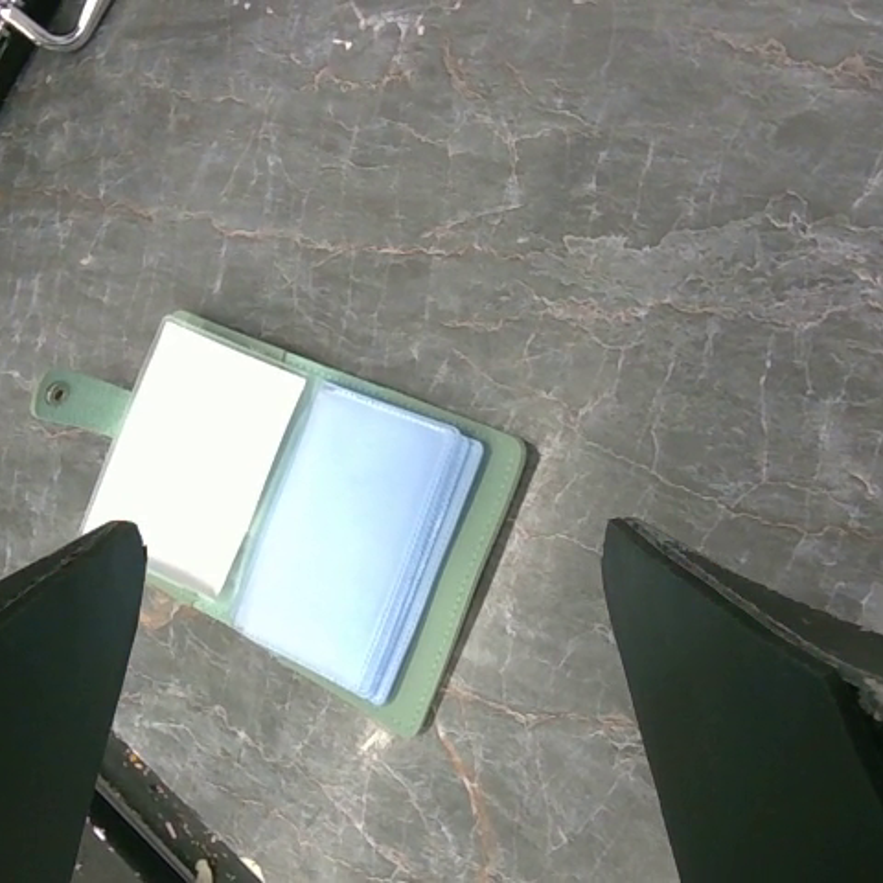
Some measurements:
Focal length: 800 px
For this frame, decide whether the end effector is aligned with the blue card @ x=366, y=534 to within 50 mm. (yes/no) no
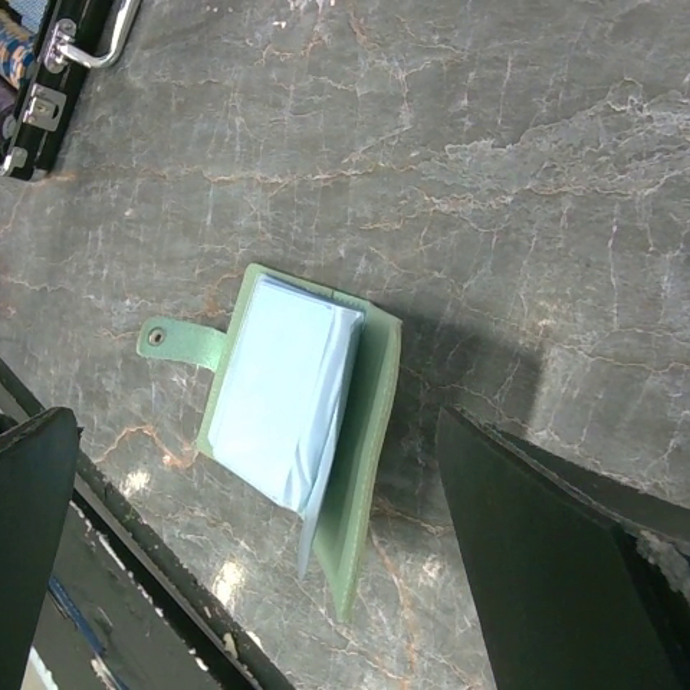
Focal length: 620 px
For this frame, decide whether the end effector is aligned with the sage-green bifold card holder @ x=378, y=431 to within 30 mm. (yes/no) no
